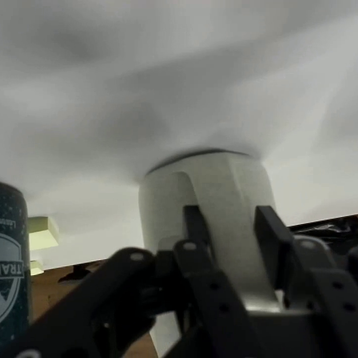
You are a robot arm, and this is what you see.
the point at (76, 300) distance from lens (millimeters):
97
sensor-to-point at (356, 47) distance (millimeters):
121
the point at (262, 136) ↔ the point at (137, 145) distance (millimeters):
63
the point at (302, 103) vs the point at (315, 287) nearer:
point at (315, 287)
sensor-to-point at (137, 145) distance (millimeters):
169
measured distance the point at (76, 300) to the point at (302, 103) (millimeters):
117
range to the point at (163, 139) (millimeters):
166
